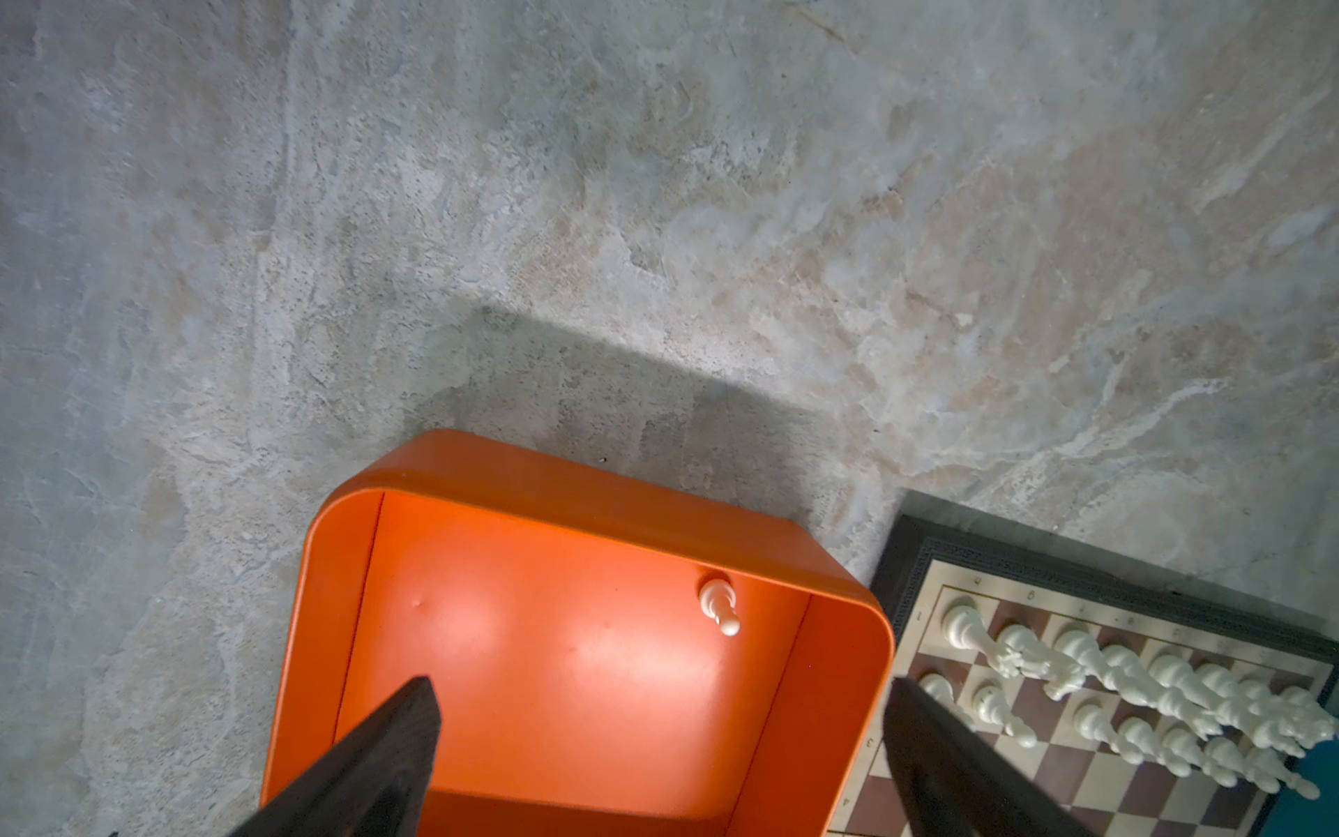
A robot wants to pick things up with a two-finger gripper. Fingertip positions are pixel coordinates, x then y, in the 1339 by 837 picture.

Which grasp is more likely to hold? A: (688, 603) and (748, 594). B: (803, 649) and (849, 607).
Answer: A

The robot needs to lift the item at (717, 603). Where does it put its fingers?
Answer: [[670, 610], [765, 589]]

